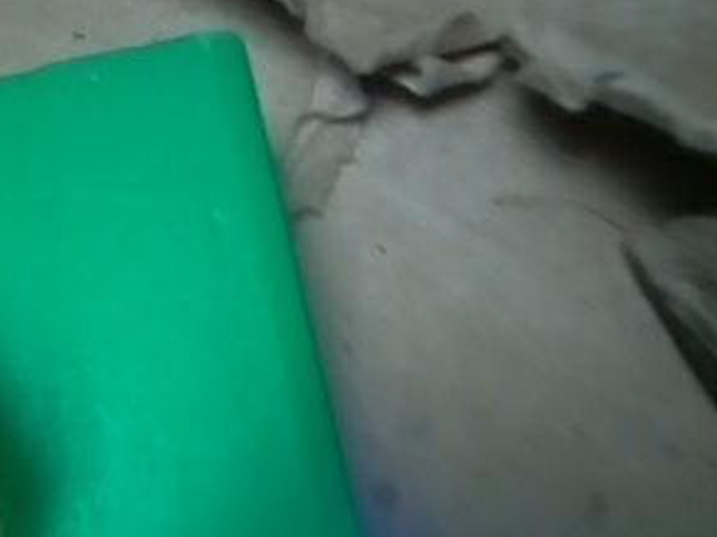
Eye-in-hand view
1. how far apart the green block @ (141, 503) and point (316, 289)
2.9 centimetres.
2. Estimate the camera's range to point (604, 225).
8.5 centimetres.
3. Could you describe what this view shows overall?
A smooth, bright green object with straight edges fills much of the left side. Beside it is a dull greyish surface with small dark specks, and ragged, crumpled-looking grey material with dark gaps runs along the top right. The picture is rather blurry.
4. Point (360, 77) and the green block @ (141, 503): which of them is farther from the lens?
Point (360, 77).
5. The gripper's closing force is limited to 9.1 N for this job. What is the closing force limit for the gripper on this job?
The closing force limit is 9.1 N.
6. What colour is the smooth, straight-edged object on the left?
It is bright green.
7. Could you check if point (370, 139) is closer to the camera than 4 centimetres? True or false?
False.
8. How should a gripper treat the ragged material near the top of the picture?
Move slowly and touch it lightly, since its torn-looking edges could catch or break.
